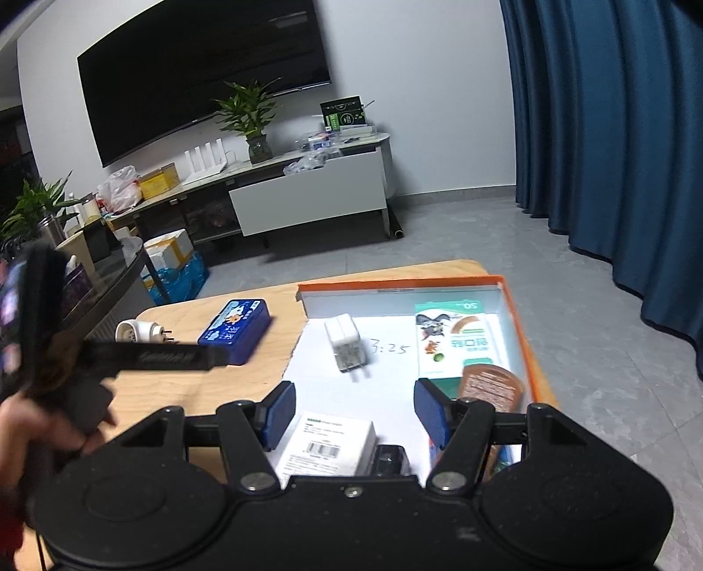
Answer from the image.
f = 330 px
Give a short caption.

A gripper hovers over a wooden table with an open box of small household items in a living room.

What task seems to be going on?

Small items seem to be getting sorted into or out of a shallow box on a table.

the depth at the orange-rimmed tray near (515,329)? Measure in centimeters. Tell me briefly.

It's 25.5 cm away.

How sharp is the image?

Mostly clear, with motion blur at the left edge.

